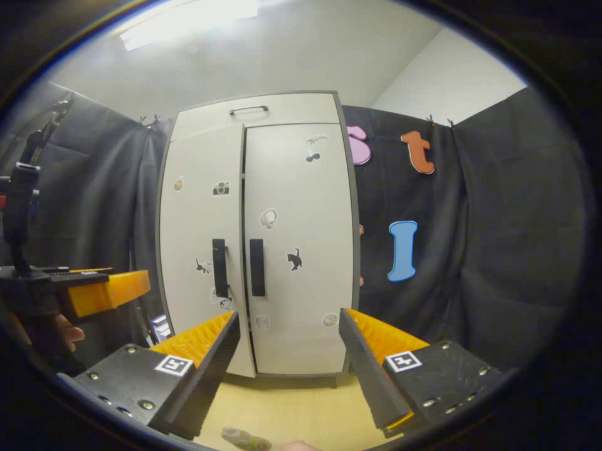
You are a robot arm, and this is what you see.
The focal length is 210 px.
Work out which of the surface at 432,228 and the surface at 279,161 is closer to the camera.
surface at 279,161
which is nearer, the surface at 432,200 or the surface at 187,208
surface at 187,208
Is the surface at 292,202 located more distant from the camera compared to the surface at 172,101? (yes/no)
no
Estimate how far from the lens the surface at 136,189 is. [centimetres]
74.8
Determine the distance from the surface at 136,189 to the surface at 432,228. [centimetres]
153.1
